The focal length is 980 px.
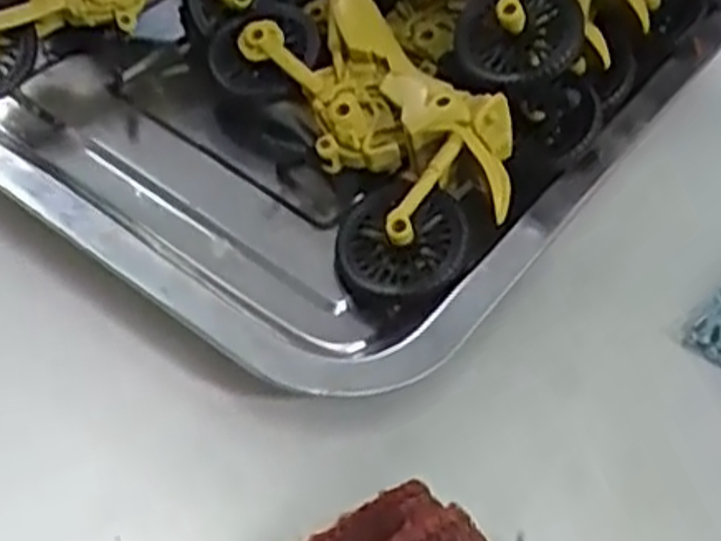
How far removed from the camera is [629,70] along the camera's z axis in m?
0.321

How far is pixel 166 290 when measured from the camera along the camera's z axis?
0.256 metres

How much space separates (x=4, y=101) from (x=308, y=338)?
121 millimetres

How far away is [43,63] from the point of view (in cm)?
31.7

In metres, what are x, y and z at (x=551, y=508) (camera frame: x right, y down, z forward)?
(0.047, 0.059, 0.240)

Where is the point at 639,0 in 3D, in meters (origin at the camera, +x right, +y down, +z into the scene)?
(0.095, -0.092, 0.331)

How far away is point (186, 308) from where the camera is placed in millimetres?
256

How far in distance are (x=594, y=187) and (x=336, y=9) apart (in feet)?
0.321

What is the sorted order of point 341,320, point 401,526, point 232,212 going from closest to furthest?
point 401,526 → point 341,320 → point 232,212

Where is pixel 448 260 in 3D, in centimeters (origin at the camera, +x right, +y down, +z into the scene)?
(2.4, -0.3, 26.7)

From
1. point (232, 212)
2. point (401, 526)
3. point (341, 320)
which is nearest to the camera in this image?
point (401, 526)

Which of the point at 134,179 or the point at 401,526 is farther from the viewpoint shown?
the point at 134,179

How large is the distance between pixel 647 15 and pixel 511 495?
180 millimetres

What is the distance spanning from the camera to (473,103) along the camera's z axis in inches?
11.10

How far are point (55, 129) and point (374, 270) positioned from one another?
11.3cm

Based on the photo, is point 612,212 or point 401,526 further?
point 612,212

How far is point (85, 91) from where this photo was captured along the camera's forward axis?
32.8 cm

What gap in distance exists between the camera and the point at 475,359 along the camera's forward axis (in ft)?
0.833

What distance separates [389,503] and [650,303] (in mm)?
105

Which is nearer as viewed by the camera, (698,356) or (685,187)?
(698,356)

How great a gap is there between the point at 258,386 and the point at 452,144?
3.46 inches

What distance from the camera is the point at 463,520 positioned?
0.727 ft

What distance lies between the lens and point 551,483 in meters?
0.244
